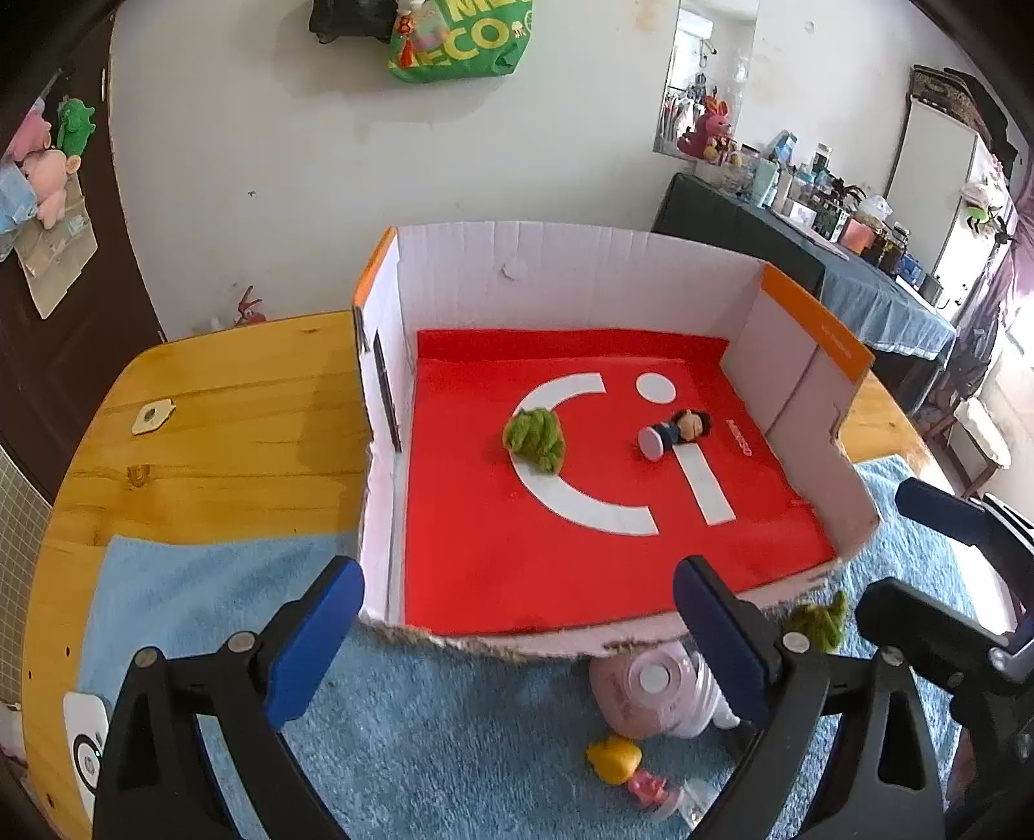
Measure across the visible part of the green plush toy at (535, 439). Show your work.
Real size ~ 3.8 cm
Opposite edges: (502, 433), (566, 445)
Apparent size = sqrt((566 - 502)**2 + (445 - 433)**2) = 65 px
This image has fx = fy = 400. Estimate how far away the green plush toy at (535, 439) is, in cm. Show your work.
Depth = focal length * real size / apparent size = 400 * 3.8 / 65 = 23.4 cm
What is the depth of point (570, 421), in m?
0.26
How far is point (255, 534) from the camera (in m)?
0.19
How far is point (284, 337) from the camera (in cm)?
31.8
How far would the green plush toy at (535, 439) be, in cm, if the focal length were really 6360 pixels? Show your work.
Depth = focal length * real size / apparent size = 6360 * 3.8 / 65 = 371.8 cm
